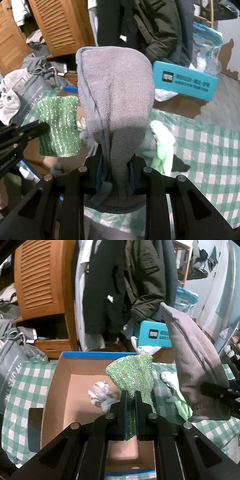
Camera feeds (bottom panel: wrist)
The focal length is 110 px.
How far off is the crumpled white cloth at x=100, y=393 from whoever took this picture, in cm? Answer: Estimated at 31.7 cm.
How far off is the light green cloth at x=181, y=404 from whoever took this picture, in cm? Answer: Estimated at 32.8 cm.
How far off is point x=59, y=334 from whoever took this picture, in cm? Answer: Estimated at 86.3 cm.
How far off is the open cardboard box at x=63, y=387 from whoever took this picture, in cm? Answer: Estimated at 31.2 cm.
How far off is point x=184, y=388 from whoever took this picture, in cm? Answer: Estimated at 14.4 cm.
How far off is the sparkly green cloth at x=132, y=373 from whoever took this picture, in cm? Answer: Estimated at 13.4 cm.
